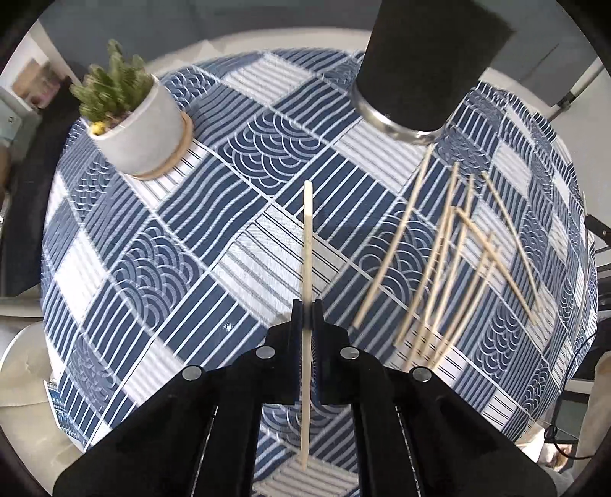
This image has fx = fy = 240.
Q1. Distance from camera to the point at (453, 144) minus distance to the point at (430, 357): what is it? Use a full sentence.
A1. From the viewpoint, the point at (453, 144) is farther than the point at (430, 357) by approximately 1.8 inches.

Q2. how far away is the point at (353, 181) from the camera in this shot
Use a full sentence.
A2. Looking through the camera, the point at (353, 181) is about 7.4 inches away.

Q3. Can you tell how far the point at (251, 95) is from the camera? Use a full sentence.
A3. In this image, the depth of the point at (251, 95) is roughly 7.9 inches.

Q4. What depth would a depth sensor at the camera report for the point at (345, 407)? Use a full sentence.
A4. The camera sees the point at (345, 407) at a depth of 5.9 inches.

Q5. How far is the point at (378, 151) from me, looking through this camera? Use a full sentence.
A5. The range from the camera to the point at (378, 151) is 7.7 inches.

